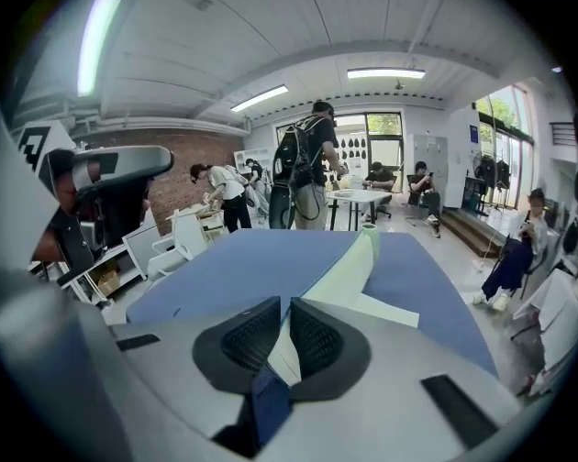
Q: Camera distance of point (x=395, y=141), in metres?
A: 3.03 m
Q: How far into the scene is point (x=317, y=153), counting from the camera, in metres?
A: 1.02 m
Q: Tell me the distance between the camera and point (x=246, y=280). Answer in metres.
A: 0.38 m
Q: How far is point (x=240, y=137) from me, looking through this camera, in metres?
A: 4.40 m
